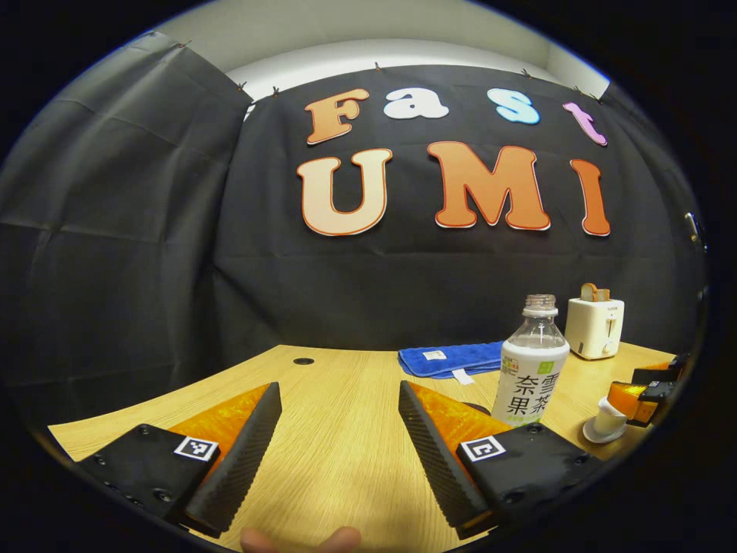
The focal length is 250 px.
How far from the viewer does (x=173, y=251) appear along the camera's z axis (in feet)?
2.041

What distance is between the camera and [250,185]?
0.798m

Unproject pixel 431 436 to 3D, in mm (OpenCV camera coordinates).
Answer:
(30, 77, 82)

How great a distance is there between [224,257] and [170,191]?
1.176 ft

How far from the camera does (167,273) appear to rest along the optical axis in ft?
1.979

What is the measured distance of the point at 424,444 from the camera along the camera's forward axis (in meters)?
0.087

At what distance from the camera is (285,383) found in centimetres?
44.5

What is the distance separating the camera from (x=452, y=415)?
10.0 cm

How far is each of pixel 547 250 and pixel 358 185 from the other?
649 millimetres

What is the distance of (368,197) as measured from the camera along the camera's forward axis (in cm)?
71.1

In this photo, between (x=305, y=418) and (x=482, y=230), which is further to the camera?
(x=482, y=230)

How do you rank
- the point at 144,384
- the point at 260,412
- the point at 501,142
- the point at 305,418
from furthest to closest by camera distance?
the point at 501,142 → the point at 144,384 → the point at 305,418 → the point at 260,412

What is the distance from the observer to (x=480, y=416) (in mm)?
94

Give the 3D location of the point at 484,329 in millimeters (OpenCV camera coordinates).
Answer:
(356, 177, 674)

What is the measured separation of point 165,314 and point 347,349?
0.617 meters

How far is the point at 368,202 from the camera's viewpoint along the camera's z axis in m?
0.711

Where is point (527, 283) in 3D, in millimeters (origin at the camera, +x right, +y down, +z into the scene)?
(491, 20, 643)

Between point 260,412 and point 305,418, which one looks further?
point 305,418

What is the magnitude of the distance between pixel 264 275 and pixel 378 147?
62.8cm

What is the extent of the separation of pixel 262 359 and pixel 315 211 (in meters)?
0.532

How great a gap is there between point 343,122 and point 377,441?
1.034 metres

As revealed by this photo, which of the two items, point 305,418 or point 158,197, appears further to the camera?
point 158,197

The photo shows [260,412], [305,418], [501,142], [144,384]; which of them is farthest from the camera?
[501,142]
